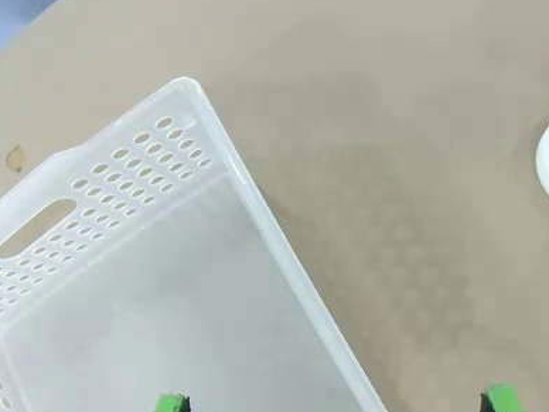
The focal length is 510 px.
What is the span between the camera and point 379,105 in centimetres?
26.4

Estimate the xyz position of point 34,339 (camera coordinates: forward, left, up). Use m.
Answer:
(0.274, 0.143, -0.074)

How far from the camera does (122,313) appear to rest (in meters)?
0.265

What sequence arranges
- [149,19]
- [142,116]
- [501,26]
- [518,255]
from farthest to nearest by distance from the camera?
[149,19] > [501,26] > [518,255] > [142,116]

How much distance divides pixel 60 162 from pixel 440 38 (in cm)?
20.5

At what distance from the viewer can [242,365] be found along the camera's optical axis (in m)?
0.245

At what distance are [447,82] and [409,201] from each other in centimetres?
7.0

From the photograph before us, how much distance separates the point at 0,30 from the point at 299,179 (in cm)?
162.9

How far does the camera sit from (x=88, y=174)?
0.216 meters

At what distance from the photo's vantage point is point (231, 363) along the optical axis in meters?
0.246

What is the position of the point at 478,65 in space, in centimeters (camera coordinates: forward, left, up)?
(25.8, -10.9, 7.9)

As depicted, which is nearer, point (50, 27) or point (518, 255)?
point (518, 255)

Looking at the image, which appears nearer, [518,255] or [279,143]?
[518,255]

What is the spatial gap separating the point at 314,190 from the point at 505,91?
0.381ft

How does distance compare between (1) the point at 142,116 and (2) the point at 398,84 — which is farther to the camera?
(2) the point at 398,84

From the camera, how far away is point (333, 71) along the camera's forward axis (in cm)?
27.4

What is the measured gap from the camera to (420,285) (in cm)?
23.8

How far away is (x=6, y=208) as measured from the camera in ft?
0.686

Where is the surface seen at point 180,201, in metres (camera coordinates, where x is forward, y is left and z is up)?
(0.270, 0.050, 0.003)

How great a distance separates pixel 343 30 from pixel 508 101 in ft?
0.327

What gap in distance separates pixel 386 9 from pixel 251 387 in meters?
0.219

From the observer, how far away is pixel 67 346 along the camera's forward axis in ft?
0.882

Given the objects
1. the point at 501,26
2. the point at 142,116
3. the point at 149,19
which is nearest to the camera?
the point at 142,116
